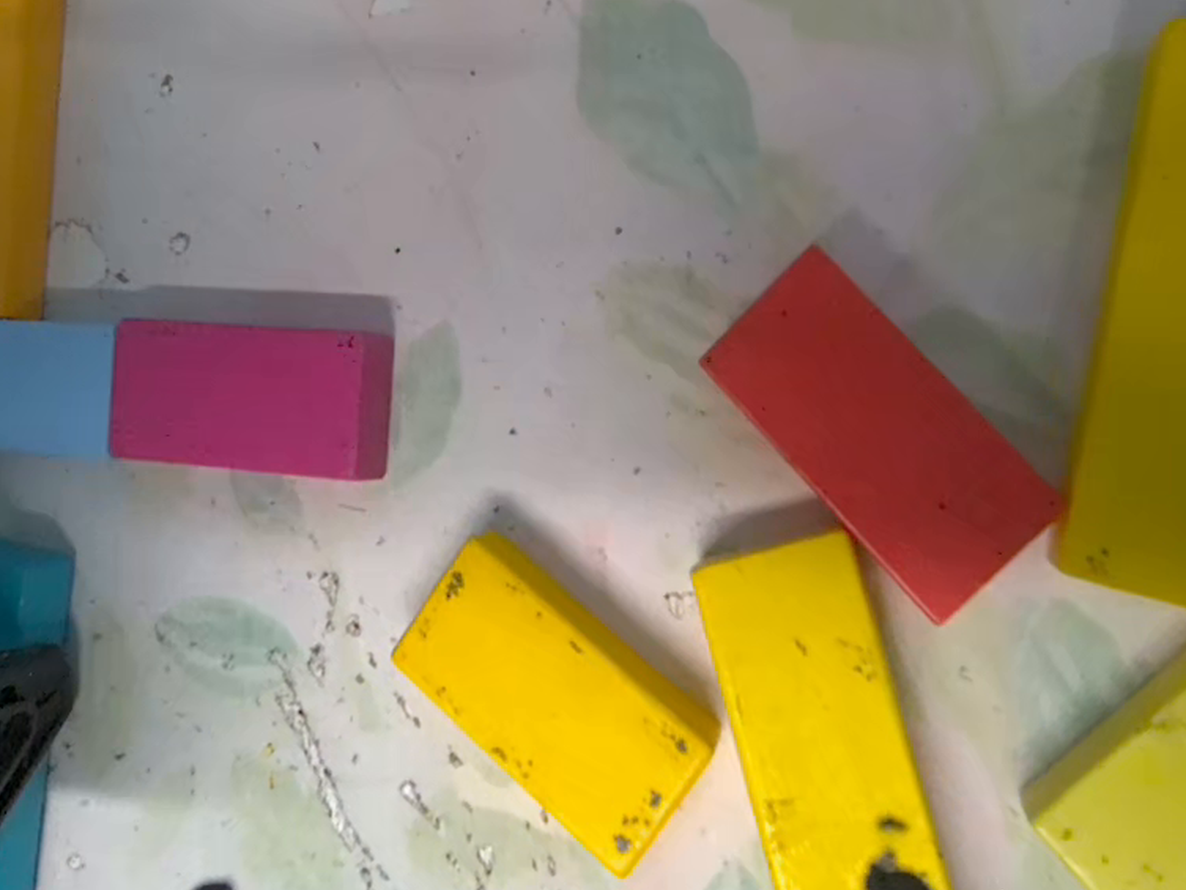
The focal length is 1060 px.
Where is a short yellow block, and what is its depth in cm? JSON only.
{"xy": [547, 693], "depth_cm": 20.4}
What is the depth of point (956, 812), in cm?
19.4
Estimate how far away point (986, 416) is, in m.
0.18
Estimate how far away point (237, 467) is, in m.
0.23
